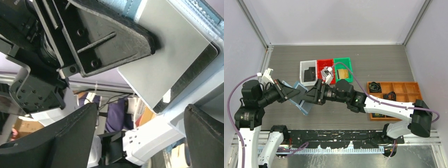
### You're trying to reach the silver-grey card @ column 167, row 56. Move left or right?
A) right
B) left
A

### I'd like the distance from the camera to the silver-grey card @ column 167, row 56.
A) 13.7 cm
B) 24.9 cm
A

